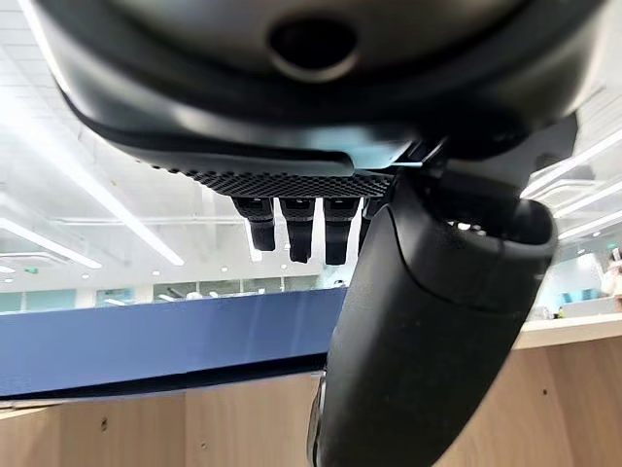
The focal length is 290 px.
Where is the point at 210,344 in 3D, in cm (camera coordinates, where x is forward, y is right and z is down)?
(14.9, -5.8, 5.0)

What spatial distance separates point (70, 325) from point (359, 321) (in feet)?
0.512

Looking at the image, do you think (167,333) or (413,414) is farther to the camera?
(167,333)

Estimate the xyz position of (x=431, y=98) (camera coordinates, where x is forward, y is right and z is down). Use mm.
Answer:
(48, 18, -24)

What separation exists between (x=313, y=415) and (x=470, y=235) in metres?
0.078

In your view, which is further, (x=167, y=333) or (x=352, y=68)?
(x=167, y=333)

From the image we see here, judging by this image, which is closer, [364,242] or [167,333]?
[364,242]

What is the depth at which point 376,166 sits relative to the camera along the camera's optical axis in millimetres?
63

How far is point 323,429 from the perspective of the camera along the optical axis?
8.2 centimetres

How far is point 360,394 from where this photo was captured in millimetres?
68

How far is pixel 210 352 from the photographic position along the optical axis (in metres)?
0.148

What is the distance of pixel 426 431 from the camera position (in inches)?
2.69

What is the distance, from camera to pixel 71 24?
1.56 inches

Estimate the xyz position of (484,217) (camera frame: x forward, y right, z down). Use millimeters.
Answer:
(62, 33, -6)

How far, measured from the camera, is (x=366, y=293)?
6.6 centimetres

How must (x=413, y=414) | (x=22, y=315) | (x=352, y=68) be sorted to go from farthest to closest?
(x=22, y=315) → (x=413, y=414) → (x=352, y=68)

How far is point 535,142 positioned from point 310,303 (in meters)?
0.129

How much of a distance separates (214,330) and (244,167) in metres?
0.114

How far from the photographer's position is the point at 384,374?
0.064 metres

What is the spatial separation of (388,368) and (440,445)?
0.082 ft

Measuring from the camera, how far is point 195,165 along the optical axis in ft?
0.207

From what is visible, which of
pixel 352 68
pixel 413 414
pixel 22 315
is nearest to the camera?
pixel 352 68
